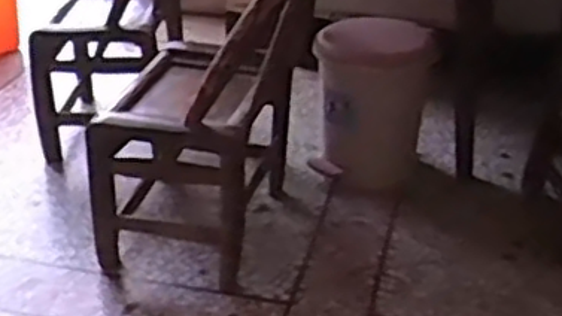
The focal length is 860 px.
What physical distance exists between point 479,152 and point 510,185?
0.119 metres

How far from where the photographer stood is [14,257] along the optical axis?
5.452ft

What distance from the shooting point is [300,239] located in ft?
5.498

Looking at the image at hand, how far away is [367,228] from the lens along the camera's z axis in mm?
1736

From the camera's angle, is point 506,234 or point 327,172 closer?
point 506,234

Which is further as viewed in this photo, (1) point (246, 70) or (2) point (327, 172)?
(2) point (327, 172)

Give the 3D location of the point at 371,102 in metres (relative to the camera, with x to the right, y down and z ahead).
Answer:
(0.191, -0.116, 1.824)

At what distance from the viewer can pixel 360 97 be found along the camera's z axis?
1812 mm

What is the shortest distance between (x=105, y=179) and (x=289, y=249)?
38.4 centimetres

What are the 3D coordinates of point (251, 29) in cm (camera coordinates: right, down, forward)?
(-4.7, -20.2, 137.1)

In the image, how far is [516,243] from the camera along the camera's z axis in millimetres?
1674

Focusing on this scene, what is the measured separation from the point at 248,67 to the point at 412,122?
1.444 ft

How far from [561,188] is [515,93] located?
0.407 meters

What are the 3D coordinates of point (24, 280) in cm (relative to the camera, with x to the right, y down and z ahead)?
(-48.4, 23.2, 159.5)

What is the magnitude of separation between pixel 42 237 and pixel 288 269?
1.657ft

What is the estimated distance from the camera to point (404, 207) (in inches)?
71.57

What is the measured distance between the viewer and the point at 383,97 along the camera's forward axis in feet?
6.060

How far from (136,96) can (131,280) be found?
1.217ft

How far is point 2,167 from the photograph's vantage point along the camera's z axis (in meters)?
2.151

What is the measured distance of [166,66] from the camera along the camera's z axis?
1.786 meters
